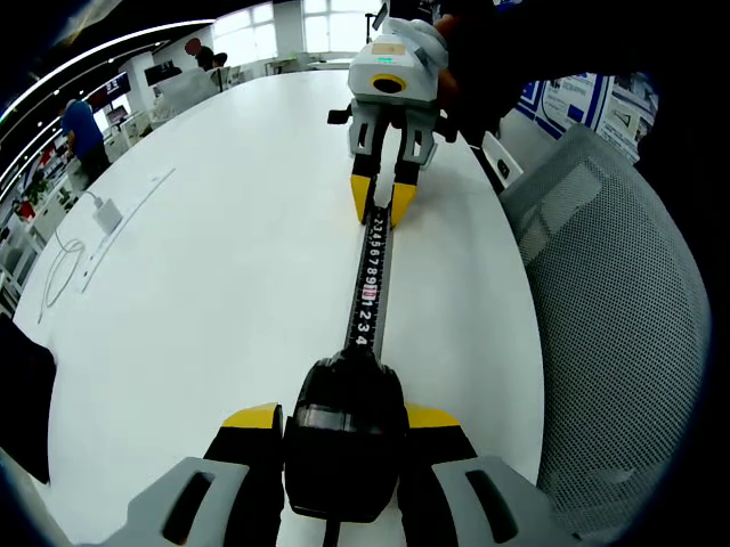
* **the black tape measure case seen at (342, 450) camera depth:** 6.8 cm
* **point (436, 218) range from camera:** 25.1 cm
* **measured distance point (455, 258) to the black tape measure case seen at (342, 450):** 20.3 cm
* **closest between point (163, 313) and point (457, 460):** Point (457, 460)
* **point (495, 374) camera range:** 16.0 cm
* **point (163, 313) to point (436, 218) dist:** 30.1 cm
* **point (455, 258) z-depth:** 22.1 cm
